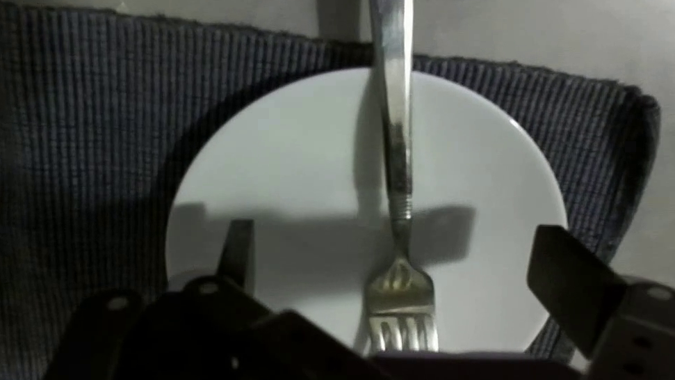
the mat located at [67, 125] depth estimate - 17 cm
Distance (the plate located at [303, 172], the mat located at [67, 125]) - 8 cm
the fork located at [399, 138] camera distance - 16 cm
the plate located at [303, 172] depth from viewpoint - 17 cm
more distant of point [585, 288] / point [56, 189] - Point [56, 189]
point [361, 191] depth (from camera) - 17 cm
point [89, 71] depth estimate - 16 cm
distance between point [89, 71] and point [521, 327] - 17 cm
